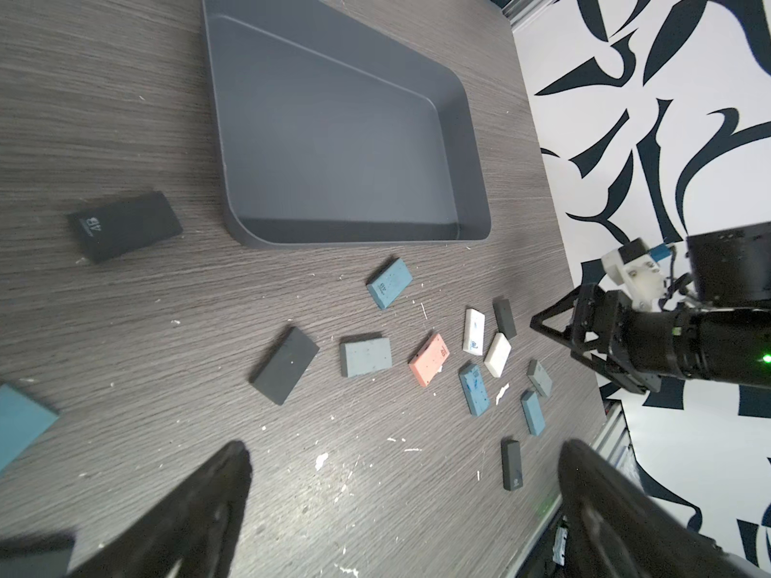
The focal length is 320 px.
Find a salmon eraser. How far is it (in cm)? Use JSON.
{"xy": [426, 364], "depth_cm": 30.9}
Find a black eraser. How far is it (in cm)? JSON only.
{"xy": [118, 227], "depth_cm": 17.9}
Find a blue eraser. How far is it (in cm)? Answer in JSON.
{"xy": [394, 280], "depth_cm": 30.1}
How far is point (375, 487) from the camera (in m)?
0.26
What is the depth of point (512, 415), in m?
0.40
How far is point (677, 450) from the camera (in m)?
0.58
